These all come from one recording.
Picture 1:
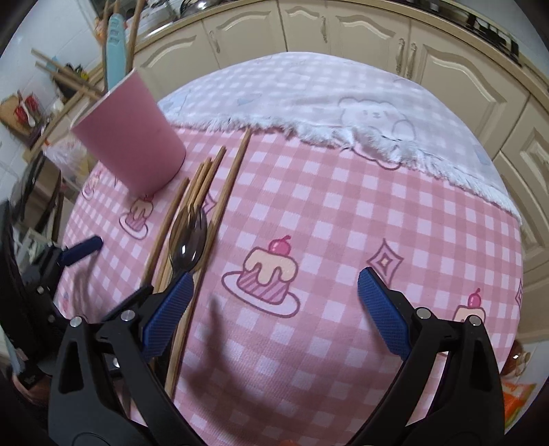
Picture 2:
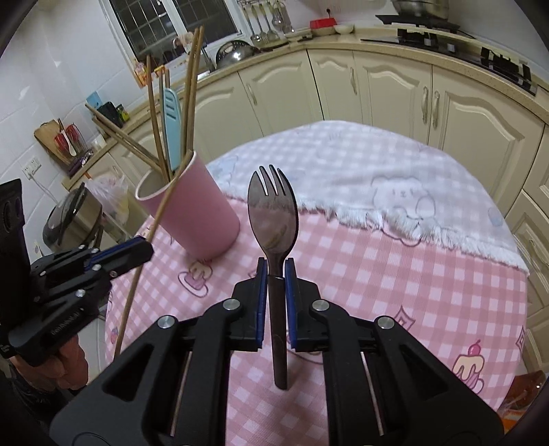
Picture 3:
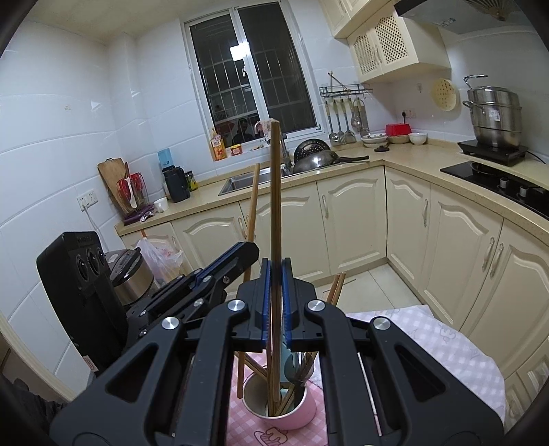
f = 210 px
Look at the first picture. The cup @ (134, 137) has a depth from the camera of 141 millimeters.
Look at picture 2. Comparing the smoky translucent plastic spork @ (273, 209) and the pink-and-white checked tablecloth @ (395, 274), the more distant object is the pink-and-white checked tablecloth.
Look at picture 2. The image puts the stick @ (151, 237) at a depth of 158 millimeters.
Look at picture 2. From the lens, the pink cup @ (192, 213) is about 198 millimeters away.
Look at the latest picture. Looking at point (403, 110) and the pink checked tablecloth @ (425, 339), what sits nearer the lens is the pink checked tablecloth @ (425, 339).
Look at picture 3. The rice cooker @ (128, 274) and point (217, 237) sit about 581 millimeters from each other.
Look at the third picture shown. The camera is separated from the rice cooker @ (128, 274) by 689 millimeters.
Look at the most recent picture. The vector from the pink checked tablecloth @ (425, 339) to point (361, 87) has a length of 1788 millimeters.
